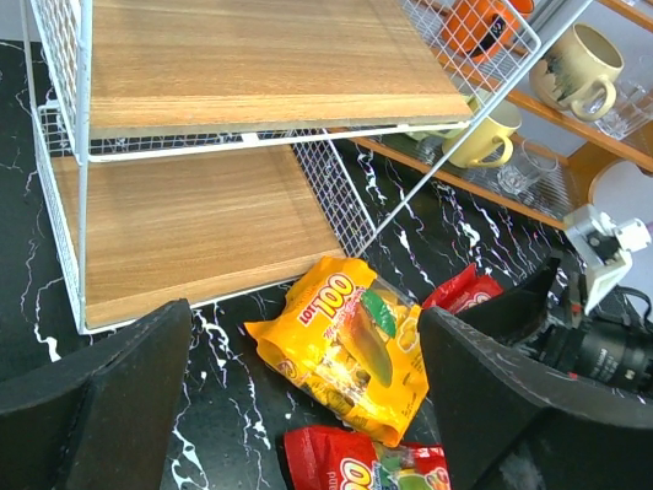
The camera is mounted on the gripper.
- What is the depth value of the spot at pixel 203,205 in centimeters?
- About 52.8 cm
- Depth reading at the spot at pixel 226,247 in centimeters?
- About 51.3 cm
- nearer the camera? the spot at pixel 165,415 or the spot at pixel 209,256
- The spot at pixel 165,415
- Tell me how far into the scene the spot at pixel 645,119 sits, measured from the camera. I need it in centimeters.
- About 67.1 cm
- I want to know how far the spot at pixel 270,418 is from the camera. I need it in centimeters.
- About 45.2 cm
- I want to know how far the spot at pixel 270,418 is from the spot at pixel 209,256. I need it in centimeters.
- About 17.5 cm
